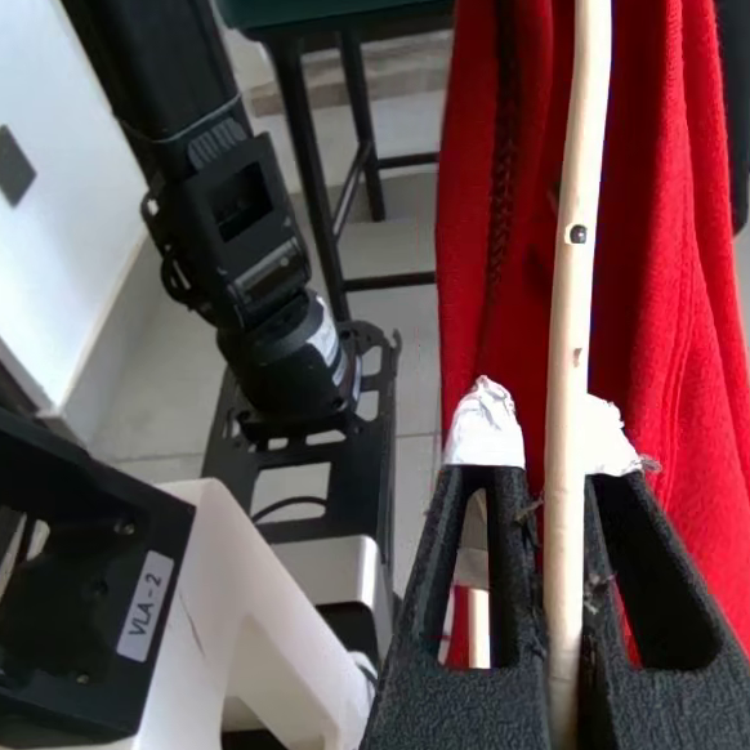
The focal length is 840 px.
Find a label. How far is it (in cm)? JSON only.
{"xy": [142, 621], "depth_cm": 28.3}
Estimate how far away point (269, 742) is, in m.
0.495
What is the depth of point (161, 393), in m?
1.446
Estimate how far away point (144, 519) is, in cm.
30.5
